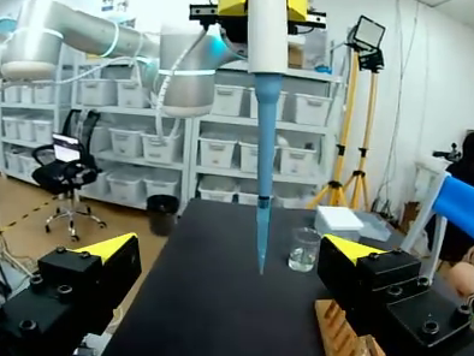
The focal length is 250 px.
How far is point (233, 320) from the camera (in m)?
0.352
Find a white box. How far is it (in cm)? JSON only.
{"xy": [217, 147], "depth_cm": 197.3}
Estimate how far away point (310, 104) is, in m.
1.863
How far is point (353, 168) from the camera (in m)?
2.403
